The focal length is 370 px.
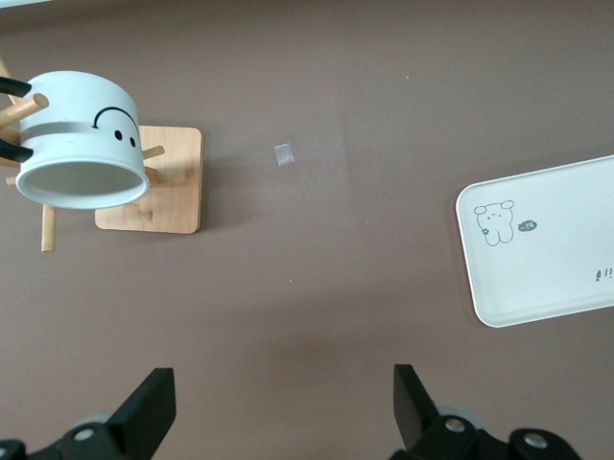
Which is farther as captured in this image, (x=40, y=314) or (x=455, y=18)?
(x=40, y=314)

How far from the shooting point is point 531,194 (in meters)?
0.55

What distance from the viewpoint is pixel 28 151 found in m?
0.27

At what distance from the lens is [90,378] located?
58.4cm

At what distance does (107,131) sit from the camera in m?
0.29

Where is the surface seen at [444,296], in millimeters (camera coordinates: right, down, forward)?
(203, 94, 559)

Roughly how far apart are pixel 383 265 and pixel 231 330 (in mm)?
252

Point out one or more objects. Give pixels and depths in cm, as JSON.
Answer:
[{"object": "tray", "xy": [547, 259], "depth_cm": 55.0}, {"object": "cup", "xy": [82, 144], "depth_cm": 27.7}]

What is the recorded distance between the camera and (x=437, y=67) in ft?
1.80

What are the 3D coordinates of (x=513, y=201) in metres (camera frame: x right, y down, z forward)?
(0.303, -0.048, 0.549)

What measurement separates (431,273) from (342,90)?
0.30 m

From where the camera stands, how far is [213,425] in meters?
0.58

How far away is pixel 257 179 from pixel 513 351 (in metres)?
0.47

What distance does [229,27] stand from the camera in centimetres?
55.7

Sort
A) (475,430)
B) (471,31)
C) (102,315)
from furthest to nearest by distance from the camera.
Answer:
1. (102,315)
2. (471,31)
3. (475,430)

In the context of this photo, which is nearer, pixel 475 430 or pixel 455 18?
pixel 475 430

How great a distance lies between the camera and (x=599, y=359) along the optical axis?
0.55 metres

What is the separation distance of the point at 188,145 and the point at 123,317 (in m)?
0.29
